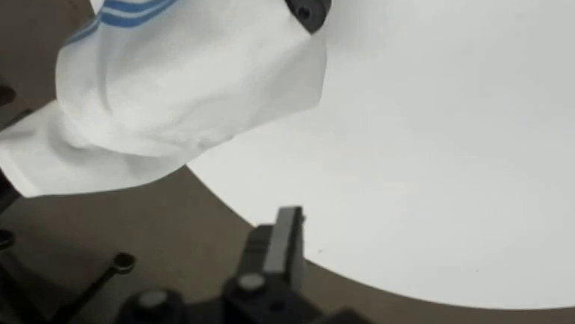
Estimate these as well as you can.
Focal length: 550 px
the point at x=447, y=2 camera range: 53.7 cm
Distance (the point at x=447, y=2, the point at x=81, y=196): 156.2 cm
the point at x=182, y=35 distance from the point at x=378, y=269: 50.8 cm
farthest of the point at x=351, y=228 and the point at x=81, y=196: the point at x=81, y=196
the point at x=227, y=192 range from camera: 73.2 cm
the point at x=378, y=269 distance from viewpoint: 75.3 cm
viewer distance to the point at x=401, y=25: 56.0 cm
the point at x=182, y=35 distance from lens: 33.8 cm
